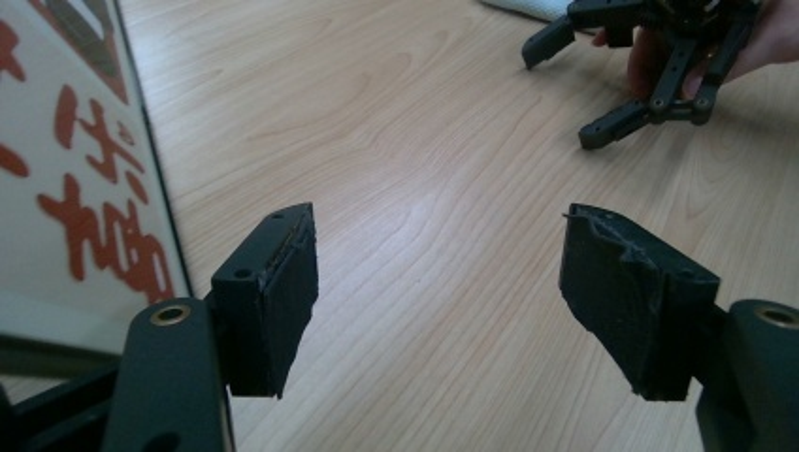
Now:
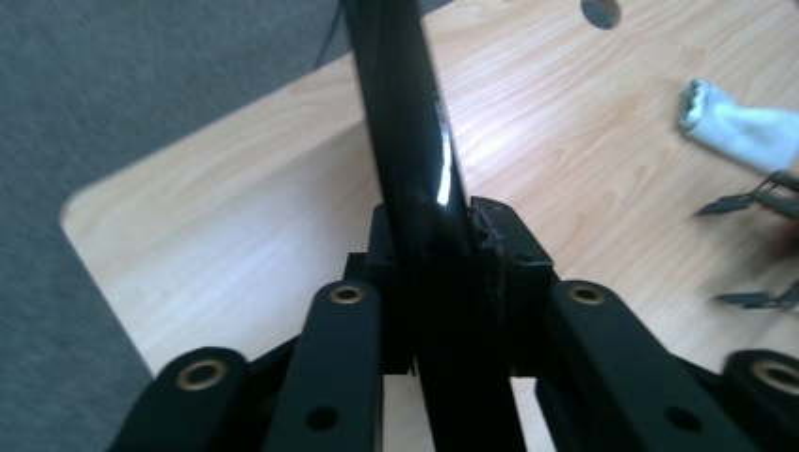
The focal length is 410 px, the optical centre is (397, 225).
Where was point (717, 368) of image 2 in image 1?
hidden
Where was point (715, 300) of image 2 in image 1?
[586, 147]
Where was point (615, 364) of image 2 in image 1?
on the gripper
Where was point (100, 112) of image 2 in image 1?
out of view
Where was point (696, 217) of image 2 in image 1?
[527, 71]
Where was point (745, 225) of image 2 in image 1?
[591, 76]
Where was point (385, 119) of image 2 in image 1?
moved
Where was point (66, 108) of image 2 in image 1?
out of view
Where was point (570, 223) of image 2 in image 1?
[350, 83]
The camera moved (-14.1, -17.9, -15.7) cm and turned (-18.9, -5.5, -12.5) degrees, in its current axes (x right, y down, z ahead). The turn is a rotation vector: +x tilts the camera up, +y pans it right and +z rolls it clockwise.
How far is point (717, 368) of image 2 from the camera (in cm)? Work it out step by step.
Match in image 1: hidden, so can't triangulate
Depth by eye ≈ 38.4 cm
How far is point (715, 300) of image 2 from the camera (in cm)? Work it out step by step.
Match in image 1: (586, 147)
Lens distortion: small
Without the rotation = (586, 147) rotated by (18.9, 5.5, 12.5) degrees = (693, 42)
Shift in y = 42 - 300 = -258 px
Pixels from centre = 42 - 225 = -183 px
Depth = (focal length · move down - pixels from centre · move ahead) / shift = (410 · (-17.9) - (-183) · (-15.7)) / (-258) = (-7339 - 2873.1) / (-258) = -10212.1 / (-258) = 39.6 cm
